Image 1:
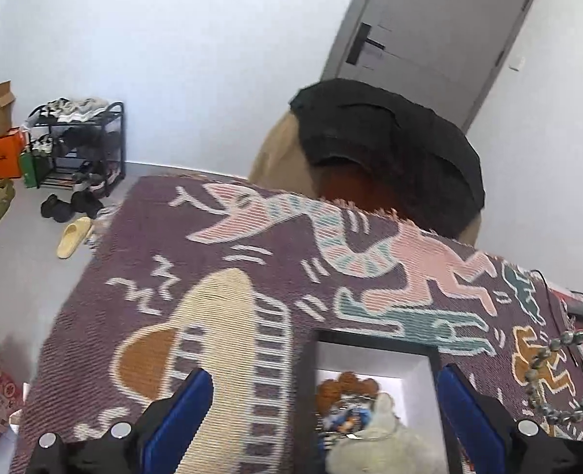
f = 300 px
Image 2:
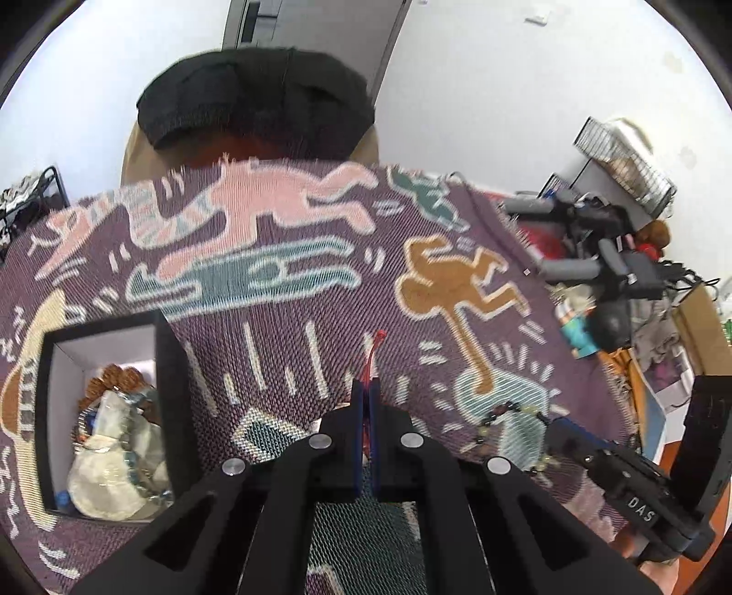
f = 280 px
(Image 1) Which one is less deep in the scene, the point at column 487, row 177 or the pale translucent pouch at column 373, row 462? The pale translucent pouch at column 373, row 462.
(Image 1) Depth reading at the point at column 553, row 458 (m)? 0.036 m.
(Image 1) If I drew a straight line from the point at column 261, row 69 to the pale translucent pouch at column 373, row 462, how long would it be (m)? 1.575 m.
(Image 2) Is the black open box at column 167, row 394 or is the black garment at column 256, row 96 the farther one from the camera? The black garment.
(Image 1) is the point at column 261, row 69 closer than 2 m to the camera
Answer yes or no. Yes.
